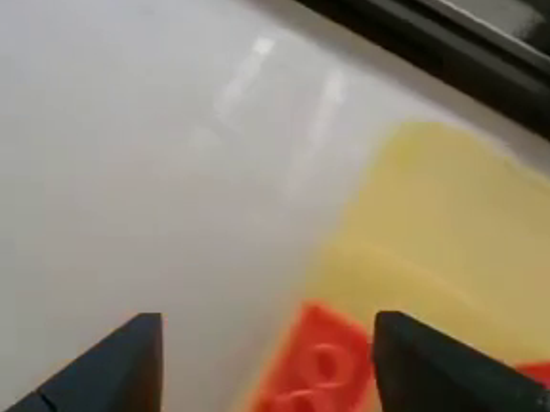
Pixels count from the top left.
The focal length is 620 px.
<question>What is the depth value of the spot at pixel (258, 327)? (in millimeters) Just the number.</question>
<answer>208</answer>
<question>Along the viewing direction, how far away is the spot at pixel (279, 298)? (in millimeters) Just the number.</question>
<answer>214</answer>
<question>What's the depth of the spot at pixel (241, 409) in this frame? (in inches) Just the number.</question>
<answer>7.7</answer>
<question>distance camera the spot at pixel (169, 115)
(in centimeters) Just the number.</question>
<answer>23.3</answer>
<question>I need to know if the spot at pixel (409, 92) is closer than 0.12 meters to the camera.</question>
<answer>no</answer>
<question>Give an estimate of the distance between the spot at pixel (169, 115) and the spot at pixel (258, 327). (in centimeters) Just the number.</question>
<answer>8.6</answer>
